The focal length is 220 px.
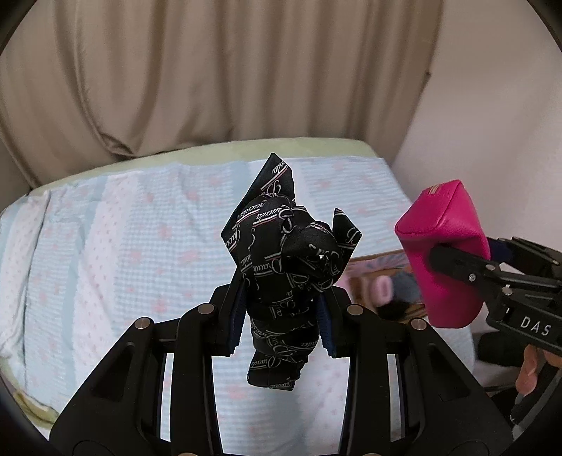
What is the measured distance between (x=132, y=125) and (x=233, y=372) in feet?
2.596

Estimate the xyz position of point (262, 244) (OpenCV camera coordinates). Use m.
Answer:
(-0.008, 0.009, 0.097)

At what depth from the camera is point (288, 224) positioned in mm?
97

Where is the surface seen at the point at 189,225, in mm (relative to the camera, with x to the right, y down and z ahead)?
(-264, 3, 593)

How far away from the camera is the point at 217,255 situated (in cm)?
54.9

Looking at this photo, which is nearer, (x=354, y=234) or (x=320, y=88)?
(x=354, y=234)

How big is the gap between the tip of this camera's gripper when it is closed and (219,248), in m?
0.462

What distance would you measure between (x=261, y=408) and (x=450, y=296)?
17.04 inches

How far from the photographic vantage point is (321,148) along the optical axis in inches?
33.98

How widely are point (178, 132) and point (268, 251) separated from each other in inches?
29.69

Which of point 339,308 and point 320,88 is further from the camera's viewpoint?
point 320,88

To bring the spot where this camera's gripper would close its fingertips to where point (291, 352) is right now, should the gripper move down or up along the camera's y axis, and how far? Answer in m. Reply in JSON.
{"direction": "down", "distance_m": 0.035}

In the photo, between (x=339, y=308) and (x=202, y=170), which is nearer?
(x=339, y=308)

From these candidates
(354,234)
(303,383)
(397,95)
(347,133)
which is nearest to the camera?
(354,234)

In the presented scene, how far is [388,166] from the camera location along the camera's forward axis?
95.5 cm

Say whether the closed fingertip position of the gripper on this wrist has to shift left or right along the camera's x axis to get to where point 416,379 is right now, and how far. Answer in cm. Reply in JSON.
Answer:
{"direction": "right", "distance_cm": 4.4}

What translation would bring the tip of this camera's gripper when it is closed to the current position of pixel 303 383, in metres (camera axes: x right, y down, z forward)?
(0.051, 0.312, 0.246)

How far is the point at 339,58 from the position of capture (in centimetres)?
59.9

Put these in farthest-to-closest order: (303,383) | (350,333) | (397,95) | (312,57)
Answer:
(397,95) → (312,57) → (303,383) → (350,333)

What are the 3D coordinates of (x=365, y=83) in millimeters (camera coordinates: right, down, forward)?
(354, -583, 700)

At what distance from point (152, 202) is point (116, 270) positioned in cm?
25.9

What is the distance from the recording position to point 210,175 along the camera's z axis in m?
0.722

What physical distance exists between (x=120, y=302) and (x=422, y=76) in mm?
1312

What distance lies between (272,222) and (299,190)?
0.627 m

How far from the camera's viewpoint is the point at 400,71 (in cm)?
59.9

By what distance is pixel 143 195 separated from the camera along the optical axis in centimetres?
64.4

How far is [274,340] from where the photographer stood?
10.4cm
